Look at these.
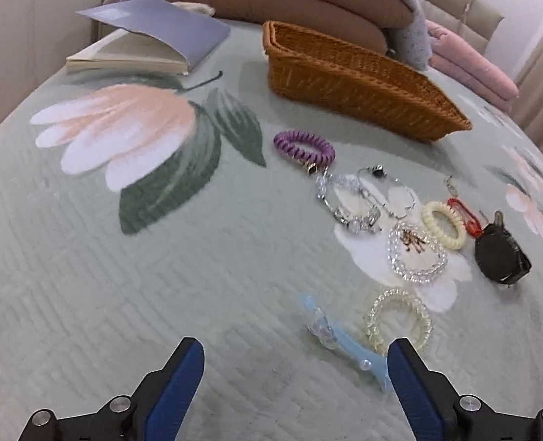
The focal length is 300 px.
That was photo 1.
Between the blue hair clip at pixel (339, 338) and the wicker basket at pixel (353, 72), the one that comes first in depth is the blue hair clip.
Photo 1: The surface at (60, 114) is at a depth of 9.2 inches.
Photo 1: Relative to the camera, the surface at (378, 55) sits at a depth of 17.0 inches.
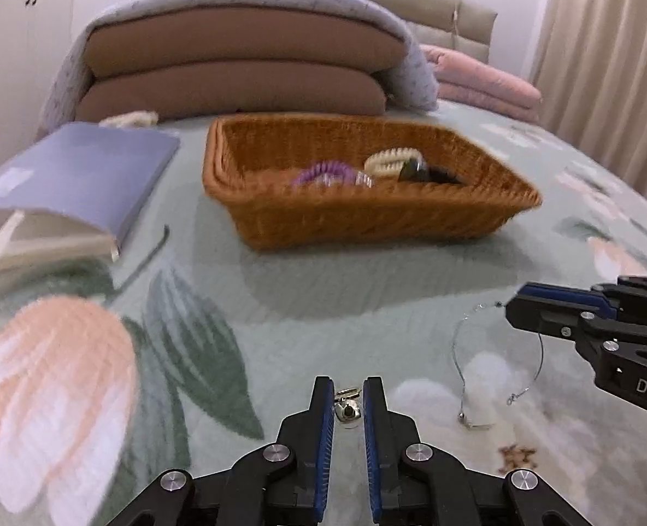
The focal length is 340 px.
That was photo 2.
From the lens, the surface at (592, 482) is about 4.6 inches away.
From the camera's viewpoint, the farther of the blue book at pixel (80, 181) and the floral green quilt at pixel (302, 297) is the blue book.
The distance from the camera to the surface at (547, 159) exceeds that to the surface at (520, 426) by 22.8 inches.
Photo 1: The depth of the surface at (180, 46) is 12.7 inches.
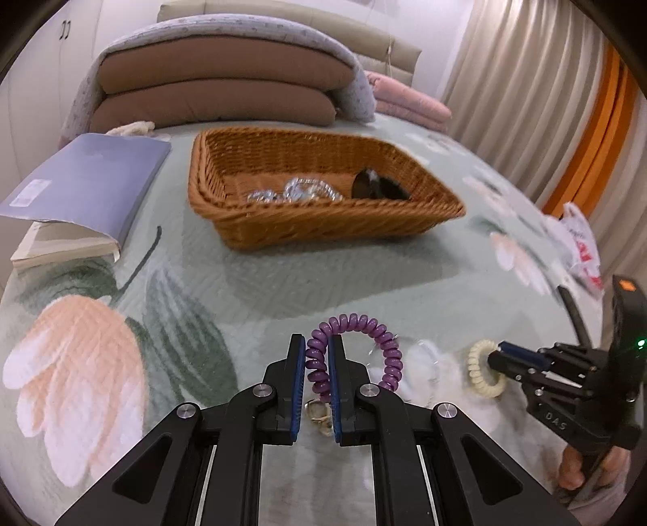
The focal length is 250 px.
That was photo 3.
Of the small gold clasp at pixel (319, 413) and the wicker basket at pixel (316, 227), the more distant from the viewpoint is the wicker basket.
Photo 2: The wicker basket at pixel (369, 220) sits 9.6 inches from the camera.
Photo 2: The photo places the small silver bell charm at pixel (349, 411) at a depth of 4.6 inches.
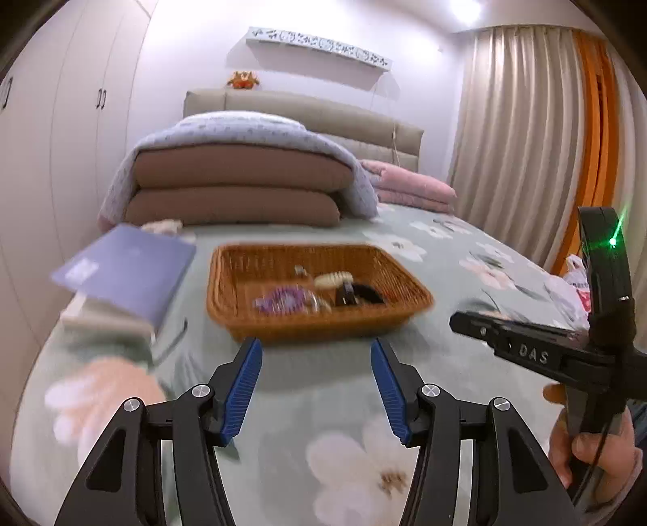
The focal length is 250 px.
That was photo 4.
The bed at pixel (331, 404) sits 9.1 inches from the camera.
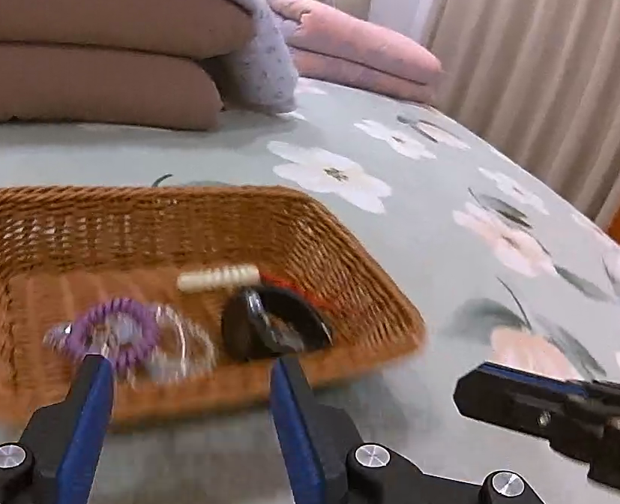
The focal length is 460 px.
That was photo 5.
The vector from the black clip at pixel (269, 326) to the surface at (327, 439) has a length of 7.4 inches.
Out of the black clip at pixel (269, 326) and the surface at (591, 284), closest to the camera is the black clip at pixel (269, 326).
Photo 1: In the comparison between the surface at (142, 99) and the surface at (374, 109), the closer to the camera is the surface at (142, 99).
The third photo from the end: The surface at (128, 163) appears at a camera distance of 9.1 inches.
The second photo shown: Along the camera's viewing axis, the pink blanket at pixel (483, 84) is 46.5 inches out.
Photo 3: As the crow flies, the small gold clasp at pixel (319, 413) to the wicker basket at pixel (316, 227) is 5.6 inches.
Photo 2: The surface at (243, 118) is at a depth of 12.8 inches.
